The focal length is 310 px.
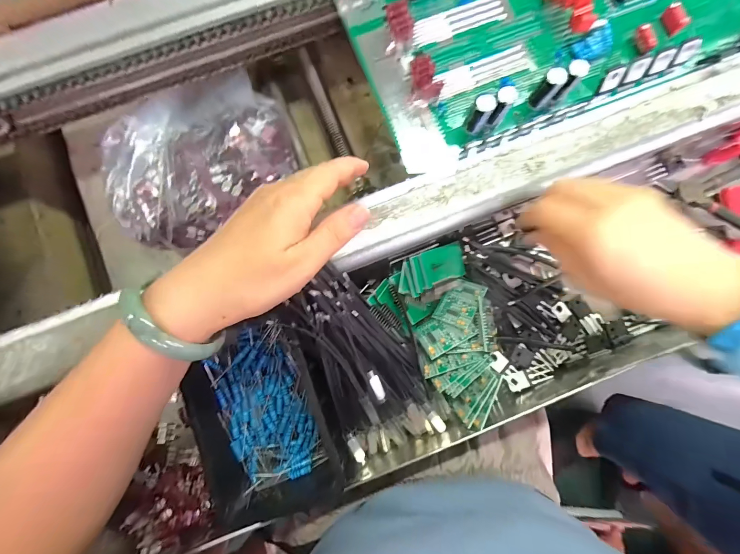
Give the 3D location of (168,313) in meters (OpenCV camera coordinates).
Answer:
(-0.099, 0.018, 0.154)

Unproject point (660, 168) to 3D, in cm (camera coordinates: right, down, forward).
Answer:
(29.1, -10.9, 31.4)

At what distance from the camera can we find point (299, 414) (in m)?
0.266

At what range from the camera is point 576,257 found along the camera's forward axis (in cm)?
20.2

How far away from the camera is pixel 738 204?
0.300m

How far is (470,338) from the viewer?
0.846ft

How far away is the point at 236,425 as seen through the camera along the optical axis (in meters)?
0.260

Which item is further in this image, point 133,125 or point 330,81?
point 330,81

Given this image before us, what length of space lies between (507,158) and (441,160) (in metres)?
0.053

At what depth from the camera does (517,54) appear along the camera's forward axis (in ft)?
0.911

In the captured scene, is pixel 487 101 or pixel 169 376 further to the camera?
pixel 487 101

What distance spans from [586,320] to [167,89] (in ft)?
1.499

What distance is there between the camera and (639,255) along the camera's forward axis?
17.5 centimetres

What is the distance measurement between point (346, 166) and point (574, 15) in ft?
0.803

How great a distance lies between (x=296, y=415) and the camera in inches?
10.51

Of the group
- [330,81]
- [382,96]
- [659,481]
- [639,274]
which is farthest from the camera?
[659,481]

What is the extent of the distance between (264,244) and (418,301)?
15.0 centimetres

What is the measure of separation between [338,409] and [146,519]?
181 mm

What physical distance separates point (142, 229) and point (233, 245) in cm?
19.8

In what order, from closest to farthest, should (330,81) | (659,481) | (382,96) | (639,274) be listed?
(639,274)
(382,96)
(330,81)
(659,481)

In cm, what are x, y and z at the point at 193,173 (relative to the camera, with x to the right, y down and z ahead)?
(-16.7, -9.8, 29.7)

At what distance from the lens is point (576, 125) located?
10.25 inches
